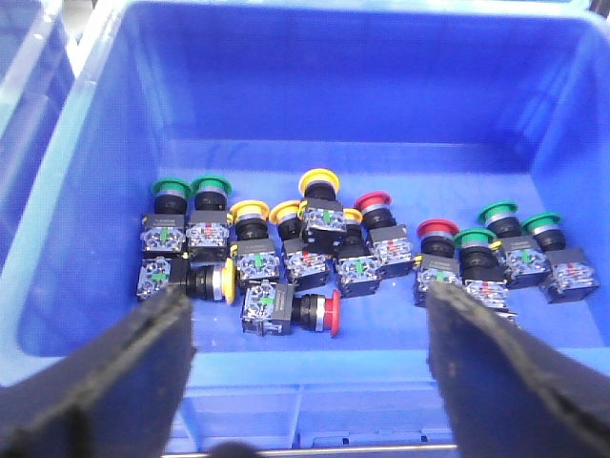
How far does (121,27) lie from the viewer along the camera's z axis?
0.369 metres

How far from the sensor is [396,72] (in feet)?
1.484

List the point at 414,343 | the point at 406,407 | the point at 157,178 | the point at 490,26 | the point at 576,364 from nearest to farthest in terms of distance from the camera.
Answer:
the point at 576,364 < the point at 406,407 < the point at 414,343 < the point at 490,26 < the point at 157,178

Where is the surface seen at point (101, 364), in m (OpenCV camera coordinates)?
(-0.033, 0.025, 0.076)

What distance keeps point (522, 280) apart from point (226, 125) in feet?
1.064

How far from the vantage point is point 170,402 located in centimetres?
9.9

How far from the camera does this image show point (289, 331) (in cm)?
37.8

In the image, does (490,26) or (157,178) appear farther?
(157,178)

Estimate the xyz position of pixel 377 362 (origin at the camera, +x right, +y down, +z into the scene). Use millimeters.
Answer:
(33, 71, 216)

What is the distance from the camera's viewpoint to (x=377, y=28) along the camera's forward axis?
413mm

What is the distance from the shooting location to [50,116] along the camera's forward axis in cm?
34.2

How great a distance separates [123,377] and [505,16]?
43.8cm

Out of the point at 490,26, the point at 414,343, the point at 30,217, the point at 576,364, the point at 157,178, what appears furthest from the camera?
the point at 157,178

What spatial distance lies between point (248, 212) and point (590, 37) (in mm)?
340

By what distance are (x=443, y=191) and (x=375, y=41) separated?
0.171 m

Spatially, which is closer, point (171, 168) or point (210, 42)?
point (210, 42)

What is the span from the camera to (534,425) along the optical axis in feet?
0.246

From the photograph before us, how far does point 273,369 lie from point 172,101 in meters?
0.335

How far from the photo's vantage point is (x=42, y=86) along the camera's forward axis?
0.346m

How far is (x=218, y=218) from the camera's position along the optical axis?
415 millimetres

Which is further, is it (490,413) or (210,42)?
(210,42)

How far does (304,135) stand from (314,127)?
1.5cm

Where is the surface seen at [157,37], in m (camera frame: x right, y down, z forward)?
(-0.129, -0.148, 0.410)
